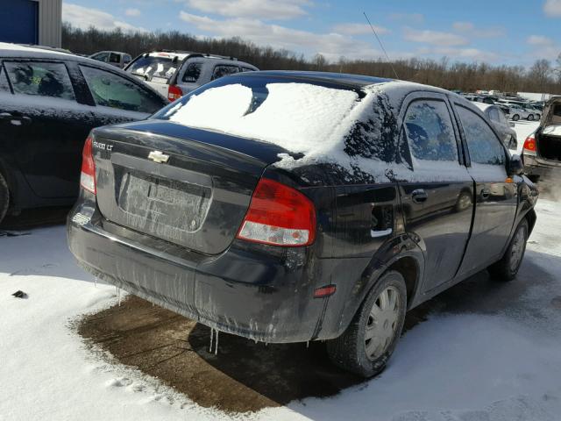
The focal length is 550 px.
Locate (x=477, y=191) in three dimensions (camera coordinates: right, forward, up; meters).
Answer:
(1.38, 3.87, 0.13)

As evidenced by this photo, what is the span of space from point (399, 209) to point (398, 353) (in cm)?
104

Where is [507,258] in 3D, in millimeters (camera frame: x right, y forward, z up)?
(2065, 5012, -435)

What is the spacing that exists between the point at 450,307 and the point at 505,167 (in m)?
1.23

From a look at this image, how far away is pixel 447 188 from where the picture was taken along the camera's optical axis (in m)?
3.47

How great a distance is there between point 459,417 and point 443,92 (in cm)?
216

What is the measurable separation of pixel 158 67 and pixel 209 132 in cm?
891

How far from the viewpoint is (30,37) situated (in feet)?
48.5

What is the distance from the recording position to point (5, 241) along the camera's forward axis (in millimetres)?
4742

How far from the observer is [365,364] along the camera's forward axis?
3.08 m

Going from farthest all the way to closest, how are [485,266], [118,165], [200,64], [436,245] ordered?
[200,64], [485,266], [436,245], [118,165]

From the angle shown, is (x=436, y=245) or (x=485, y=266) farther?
(x=485, y=266)

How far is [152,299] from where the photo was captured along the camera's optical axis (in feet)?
9.12

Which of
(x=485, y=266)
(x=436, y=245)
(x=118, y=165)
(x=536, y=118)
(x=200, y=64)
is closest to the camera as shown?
(x=118, y=165)

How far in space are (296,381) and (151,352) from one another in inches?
33.9

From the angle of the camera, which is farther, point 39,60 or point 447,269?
point 39,60

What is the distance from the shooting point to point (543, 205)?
913 centimetres

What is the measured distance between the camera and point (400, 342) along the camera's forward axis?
144 inches

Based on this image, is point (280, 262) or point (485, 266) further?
point (485, 266)

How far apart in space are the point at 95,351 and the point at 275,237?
1412mm

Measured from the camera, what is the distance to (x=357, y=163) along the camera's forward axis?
2795 mm

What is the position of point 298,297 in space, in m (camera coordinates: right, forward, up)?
(0.08, 2.47, -0.39)

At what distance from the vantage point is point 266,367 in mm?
3154
